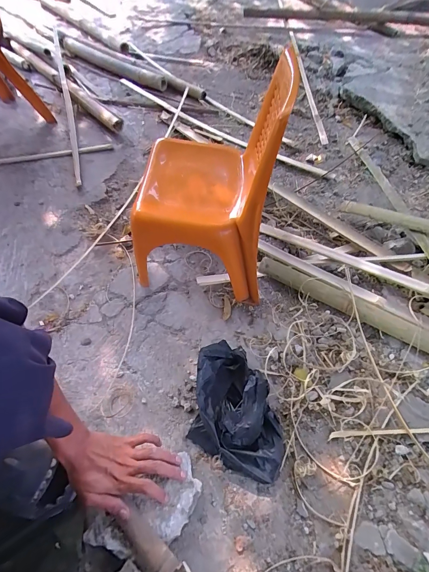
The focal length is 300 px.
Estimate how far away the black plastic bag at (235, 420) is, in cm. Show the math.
Opposite edges: (240, 347), (241, 473)
Real size ≈ 22.7 cm
Apparent size = √((241 - 240)² + (473 - 347)²) = 126 px
Depth = focal length · real size / apparent size = 300 · 22.7 / 126 = 54.0 cm
